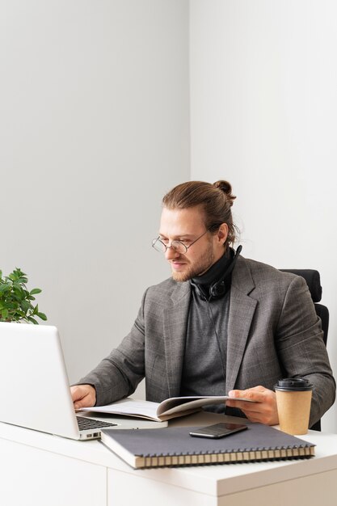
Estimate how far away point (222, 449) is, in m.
1.846
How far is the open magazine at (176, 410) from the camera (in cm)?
215.3
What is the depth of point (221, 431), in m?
1.940
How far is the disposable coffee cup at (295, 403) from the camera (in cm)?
201.9
